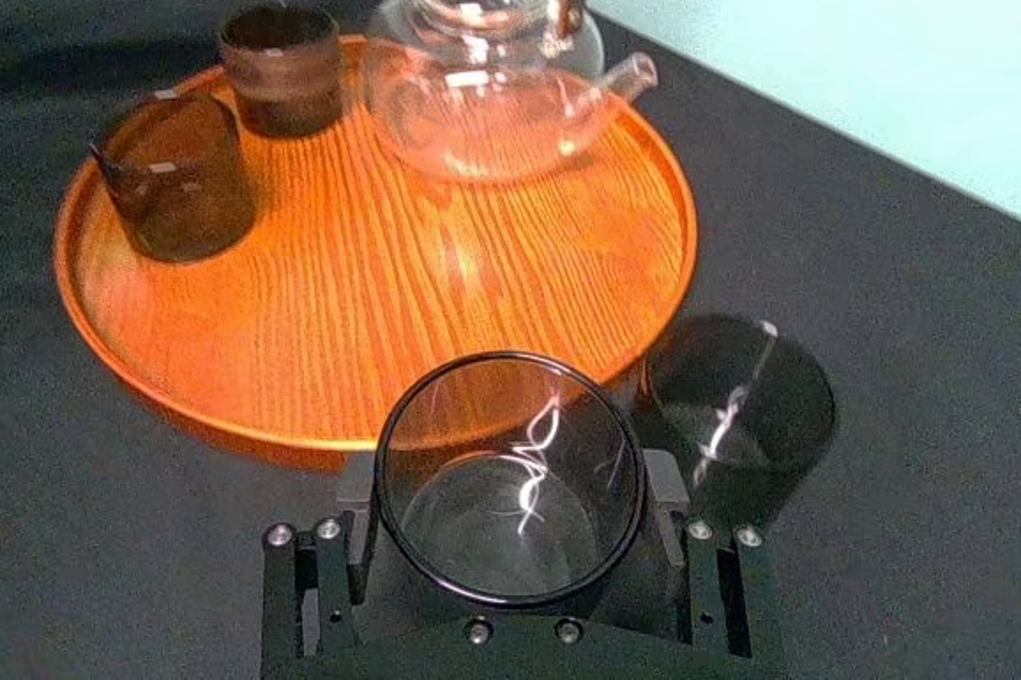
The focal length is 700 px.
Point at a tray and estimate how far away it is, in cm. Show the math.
Position in the image: (377, 311)
Edges: (73, 324), (672, 152)
Apparent span = √((672 − 73)² + (324 − 152)²) = 623 px
Real span ≈ 31.9 cm
Distance from the camera = focal length × real span ÷ apparent span = 700 × 31.9 ÷ 623 = 35.8 cm
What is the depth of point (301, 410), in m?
0.29
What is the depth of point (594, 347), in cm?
31.6
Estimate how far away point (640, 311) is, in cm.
33.2
